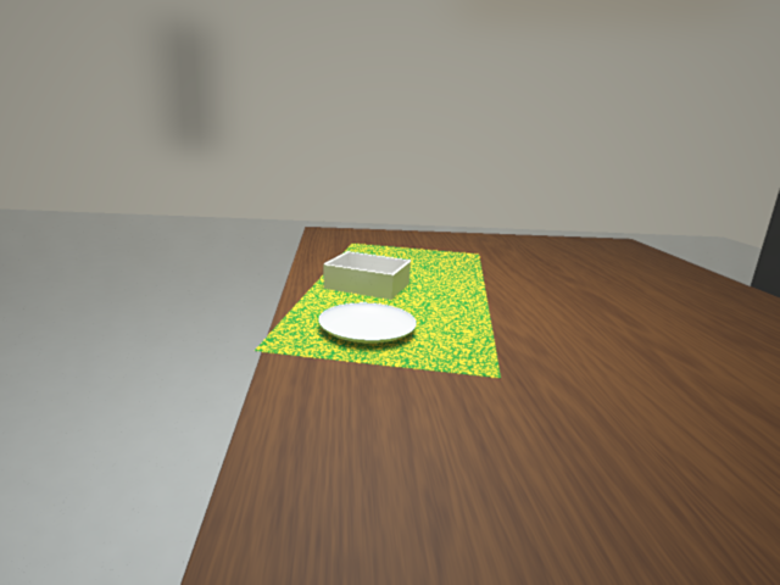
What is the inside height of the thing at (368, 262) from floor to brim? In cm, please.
Roughly 5 centimetres.
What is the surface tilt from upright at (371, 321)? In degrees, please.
Roughly 90 deg.
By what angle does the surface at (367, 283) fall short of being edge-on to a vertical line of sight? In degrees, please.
Roughly 0 deg.
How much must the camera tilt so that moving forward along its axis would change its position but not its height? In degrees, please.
Roughly 19 deg.
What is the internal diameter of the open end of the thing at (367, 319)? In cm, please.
Roughly 15 centimetres.
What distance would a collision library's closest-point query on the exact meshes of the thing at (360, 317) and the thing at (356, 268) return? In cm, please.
Roughly 8 centimetres.
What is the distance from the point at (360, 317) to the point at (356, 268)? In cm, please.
Roughly 14 centimetres.
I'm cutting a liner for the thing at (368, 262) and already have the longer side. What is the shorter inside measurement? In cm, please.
Roughly 11 centimetres.
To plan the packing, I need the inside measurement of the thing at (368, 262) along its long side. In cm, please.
Roughly 13 centimetres.
